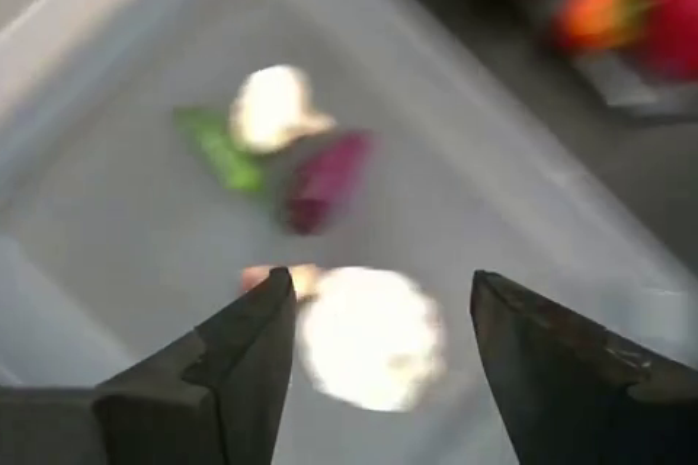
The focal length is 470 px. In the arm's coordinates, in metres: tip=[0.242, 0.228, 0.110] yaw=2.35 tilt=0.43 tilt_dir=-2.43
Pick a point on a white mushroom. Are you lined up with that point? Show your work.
White mushroom: pixel (368, 337)
Where the gripper would land: (361, 270)
Gap right in the picture ≈ 0.002 m
Gap up in the picture ≈ -0.026 m
Picture right, in the arm's axes = (cos(yaw), sin(yaw)) = (cos(2.35), sin(2.35)) = (-0.703, 0.711)
Picture up, in the arm's axes = (-sin(yaw), cos(yaw)) = (-0.711, -0.703)
Move = gap right × picture right + gap up × picture up = 0.002 × (-0.703, 0.711) + (-0.026) × (-0.711, -0.703) = (0.017, 0.020) m
New position = tip + move = (0.242, 0.228) + (0.017, 0.020) = (0.259, 0.248) m
Distance to move = √(0.017² + 0.020²) = 0.026 m
Lined up (within 0.02 m)? 0.026 ≥ 0.02, so no
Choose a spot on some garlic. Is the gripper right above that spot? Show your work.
Garlic: pixel (275, 105)
Where the gripper would land: (361, 270)
Gap right in the picture ≈ -0.038 m
Gap up in the picture ≈ 0.074 m
Picture right, in the arm's axes = (cos(yaw), sin(yaw)) = (cos(2.35), sin(2.35)) = (-0.703, 0.711)
Picture up, in the arm's axes = (-sin(yaw), cos(yaw)) = (-0.711, -0.703)
Move = gap right × picture right + gap up × picture up = -0.038 × (-0.703, 0.711) + 0.074 × (-0.711, -0.703) = (-0.026, -0.079) m
New position = tip + move = (0.242, 0.228) + (-0.026, -0.079) = (0.216, 0.149) m
Distance to move = √((-0.026)² + (-0.079)²) = 0.083 m
Lined up (within 0.02 m)? 0.083 ≥ 0.02, so no
